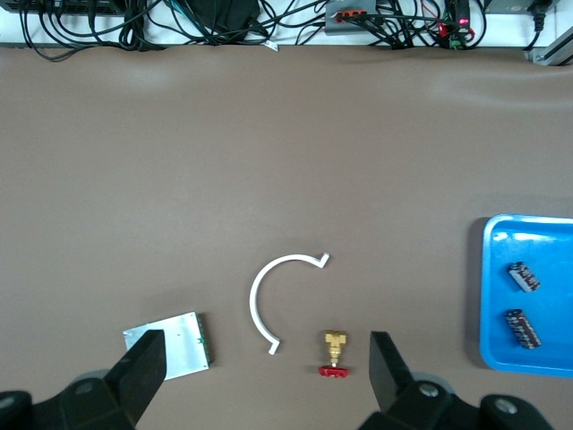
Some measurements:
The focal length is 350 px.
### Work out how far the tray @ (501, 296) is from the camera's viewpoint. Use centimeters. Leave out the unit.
60.8

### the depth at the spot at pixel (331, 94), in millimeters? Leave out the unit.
659

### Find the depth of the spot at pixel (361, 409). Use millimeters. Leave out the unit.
602

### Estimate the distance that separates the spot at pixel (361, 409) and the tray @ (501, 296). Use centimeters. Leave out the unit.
31.7

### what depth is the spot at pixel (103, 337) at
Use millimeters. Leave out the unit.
633

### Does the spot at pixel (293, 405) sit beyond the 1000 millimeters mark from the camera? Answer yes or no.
No

